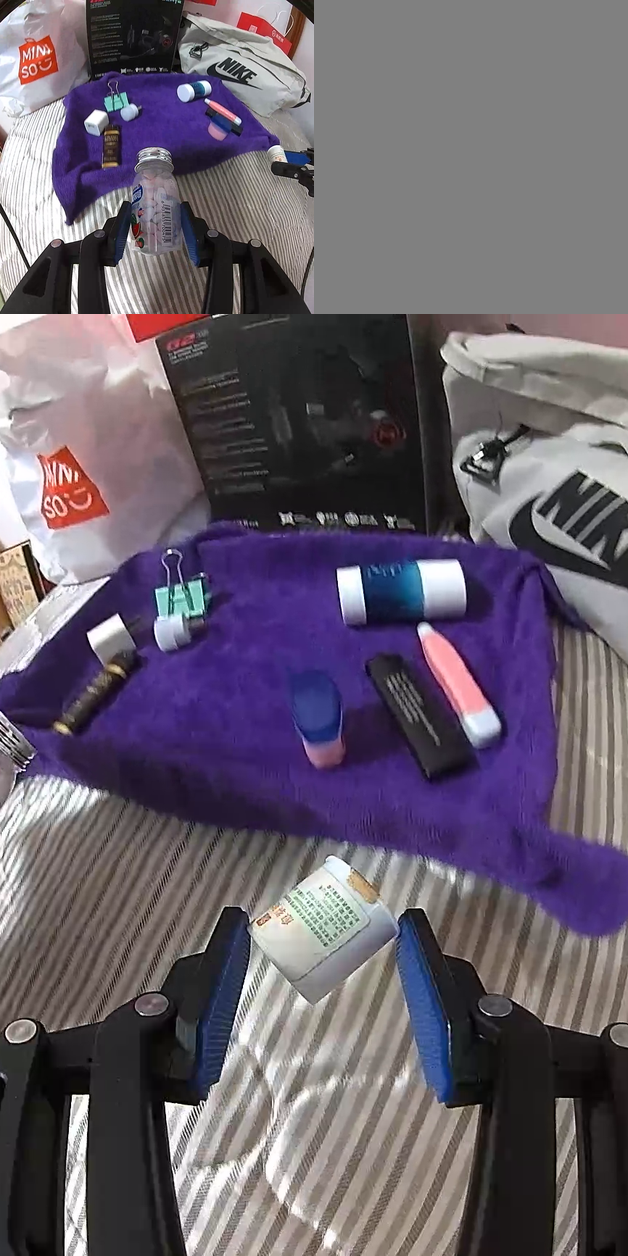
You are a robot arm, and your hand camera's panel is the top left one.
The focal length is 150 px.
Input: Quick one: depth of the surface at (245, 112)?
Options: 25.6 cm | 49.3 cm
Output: 25.6 cm
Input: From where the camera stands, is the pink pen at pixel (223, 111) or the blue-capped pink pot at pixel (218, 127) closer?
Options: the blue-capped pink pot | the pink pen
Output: the blue-capped pink pot
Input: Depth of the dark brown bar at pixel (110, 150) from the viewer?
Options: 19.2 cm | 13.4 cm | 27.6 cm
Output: 19.2 cm
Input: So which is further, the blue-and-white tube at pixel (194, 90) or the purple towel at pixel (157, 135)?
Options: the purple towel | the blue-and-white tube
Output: the blue-and-white tube
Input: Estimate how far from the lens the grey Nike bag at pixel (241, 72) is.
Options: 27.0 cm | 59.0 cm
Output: 27.0 cm
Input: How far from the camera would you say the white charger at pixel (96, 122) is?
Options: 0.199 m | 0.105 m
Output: 0.199 m
